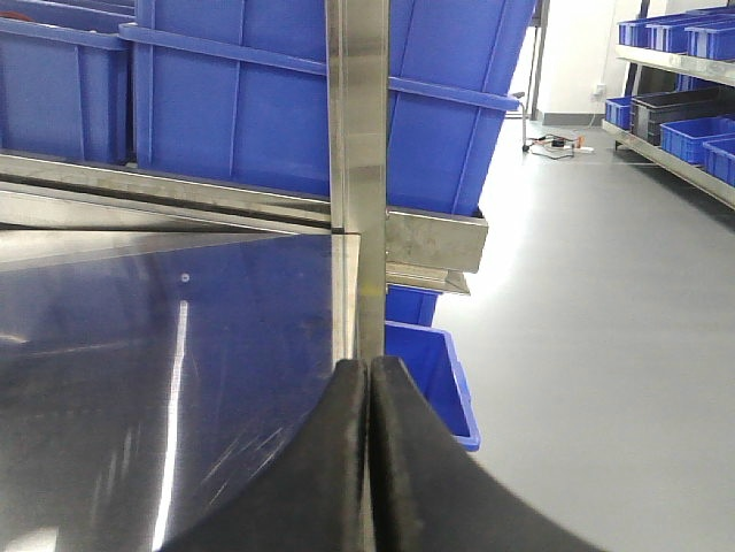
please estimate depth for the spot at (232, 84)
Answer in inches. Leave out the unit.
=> 27.2
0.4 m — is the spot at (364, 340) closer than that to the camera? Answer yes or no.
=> no
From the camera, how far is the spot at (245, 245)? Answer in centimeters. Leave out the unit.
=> 62.5
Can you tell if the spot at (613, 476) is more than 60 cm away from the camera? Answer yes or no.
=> yes
